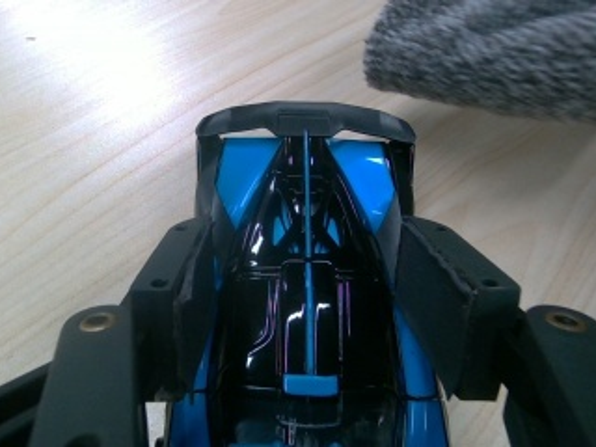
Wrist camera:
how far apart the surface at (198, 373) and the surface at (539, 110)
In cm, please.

I get 12.4 centimeters.

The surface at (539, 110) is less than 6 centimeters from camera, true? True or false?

False

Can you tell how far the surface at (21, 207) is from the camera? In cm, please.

Its depth is about 14.2 centimeters.

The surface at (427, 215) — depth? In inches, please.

Around 6.1 inches.

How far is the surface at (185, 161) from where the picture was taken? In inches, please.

6.3 inches or so.

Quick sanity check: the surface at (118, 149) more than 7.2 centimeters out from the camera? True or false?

True

